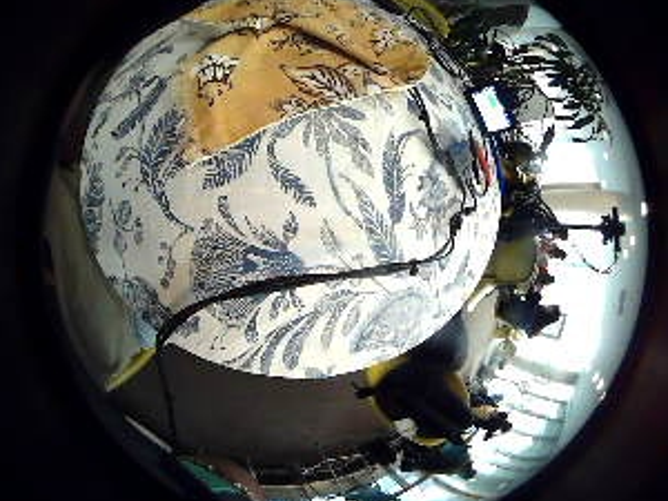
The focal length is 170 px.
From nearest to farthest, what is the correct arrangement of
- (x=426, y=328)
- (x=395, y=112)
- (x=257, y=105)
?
(x=257, y=105)
(x=395, y=112)
(x=426, y=328)

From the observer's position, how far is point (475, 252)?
0.255 meters

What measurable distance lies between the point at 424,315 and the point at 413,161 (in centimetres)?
20.3

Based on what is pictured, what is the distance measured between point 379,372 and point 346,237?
825mm

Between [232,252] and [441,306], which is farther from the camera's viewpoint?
[441,306]

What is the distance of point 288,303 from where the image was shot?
0.137 meters

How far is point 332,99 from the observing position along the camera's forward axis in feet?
0.366

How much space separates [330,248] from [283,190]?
6.1 cm

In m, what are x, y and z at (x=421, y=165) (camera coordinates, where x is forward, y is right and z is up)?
(0.176, 0.109, 0.104)

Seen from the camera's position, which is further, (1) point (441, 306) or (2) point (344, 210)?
(1) point (441, 306)

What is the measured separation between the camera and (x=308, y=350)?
0.487ft

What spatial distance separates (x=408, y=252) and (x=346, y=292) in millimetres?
84

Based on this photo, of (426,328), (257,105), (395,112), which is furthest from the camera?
(426,328)

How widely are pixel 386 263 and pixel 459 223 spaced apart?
0.145 m

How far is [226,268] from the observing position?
115mm

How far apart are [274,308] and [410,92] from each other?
1.011ft

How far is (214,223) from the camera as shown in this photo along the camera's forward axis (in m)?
0.108

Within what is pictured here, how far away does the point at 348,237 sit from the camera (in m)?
0.148

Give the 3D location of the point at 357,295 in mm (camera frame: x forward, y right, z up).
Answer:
(160, 22, -43)

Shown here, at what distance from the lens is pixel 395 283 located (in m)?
0.177

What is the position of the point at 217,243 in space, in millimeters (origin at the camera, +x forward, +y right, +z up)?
(110, -87, 4)

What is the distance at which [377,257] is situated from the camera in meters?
0.162

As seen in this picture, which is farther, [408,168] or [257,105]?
[408,168]
